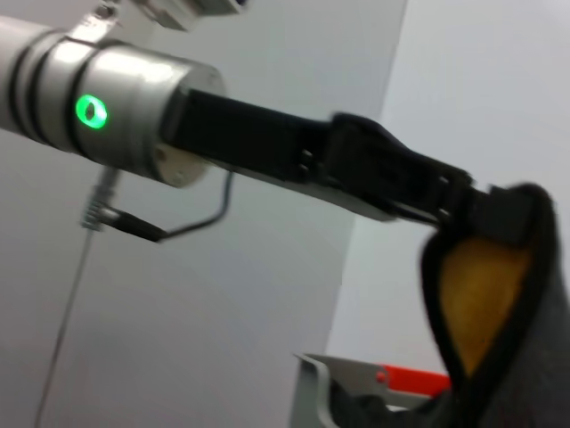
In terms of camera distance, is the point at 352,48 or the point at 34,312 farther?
the point at 352,48

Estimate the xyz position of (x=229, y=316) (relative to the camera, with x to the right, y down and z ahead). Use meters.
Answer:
(-0.087, 0.143, 0.763)

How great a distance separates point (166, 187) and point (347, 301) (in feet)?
1.09

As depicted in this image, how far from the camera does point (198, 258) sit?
2.440 feet

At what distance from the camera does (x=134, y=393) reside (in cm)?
70.0

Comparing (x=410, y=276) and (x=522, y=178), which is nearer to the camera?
(x=522, y=178)

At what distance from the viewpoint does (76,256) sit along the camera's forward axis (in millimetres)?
673

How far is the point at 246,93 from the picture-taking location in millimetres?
769

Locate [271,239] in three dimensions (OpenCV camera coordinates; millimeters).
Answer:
(-29, 35, 795)

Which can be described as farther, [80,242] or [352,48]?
[352,48]

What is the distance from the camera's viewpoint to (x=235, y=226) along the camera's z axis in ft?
2.52

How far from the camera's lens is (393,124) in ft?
2.80

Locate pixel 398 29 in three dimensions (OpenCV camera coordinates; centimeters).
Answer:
(17.7, -30.5, 89.4)

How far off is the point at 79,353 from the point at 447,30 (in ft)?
2.20

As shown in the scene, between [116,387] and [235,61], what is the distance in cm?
46.3

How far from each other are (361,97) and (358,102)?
0.01 m

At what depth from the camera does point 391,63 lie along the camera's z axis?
0.89 meters

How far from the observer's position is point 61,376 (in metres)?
0.66

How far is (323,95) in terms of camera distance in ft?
2.71

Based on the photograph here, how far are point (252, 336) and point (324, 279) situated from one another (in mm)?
144

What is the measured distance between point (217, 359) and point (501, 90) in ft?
1.69
